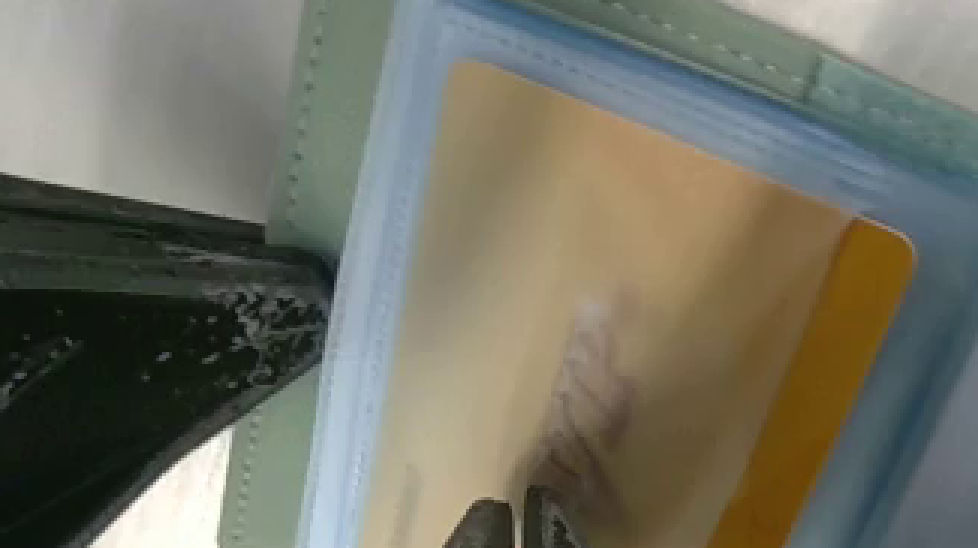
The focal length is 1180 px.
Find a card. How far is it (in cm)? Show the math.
Location: (615, 290)
Edges: (400, 331), (835, 426)
Span in the image = sqrt((835 - 400)^2 + (426 - 331)^2) = 445 px
Actual span ≈ 5.5 cm
Depth = focal length * actual span / span in the image = 1180 * 5.5 / 445 = 14.6 cm
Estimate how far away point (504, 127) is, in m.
0.14
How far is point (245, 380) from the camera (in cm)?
15.3
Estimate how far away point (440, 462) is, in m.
0.15
